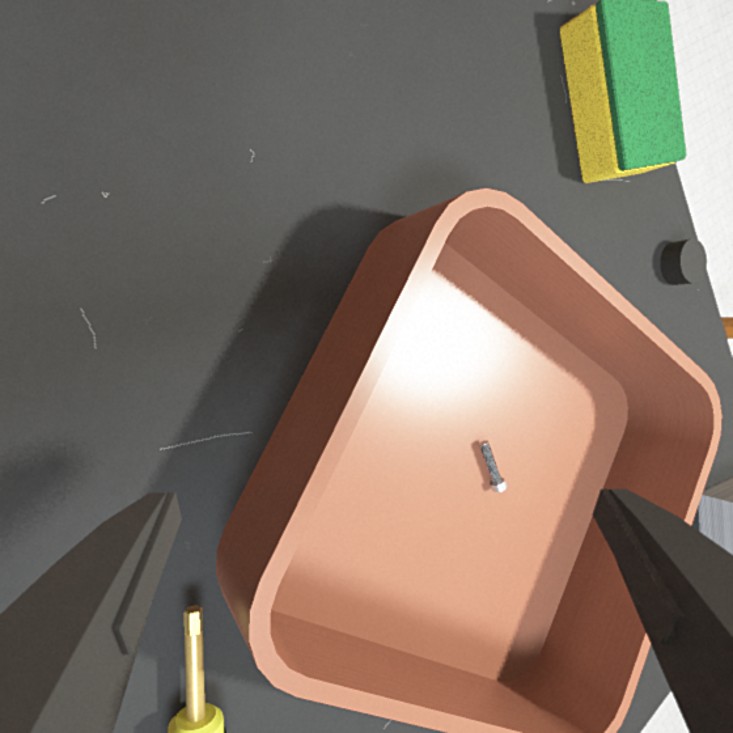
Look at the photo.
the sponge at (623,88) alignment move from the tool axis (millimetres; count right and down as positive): [+155, -80]
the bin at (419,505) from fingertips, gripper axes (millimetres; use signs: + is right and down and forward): [+27, +121, +115]
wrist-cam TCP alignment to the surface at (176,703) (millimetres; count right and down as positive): [-93, +159]
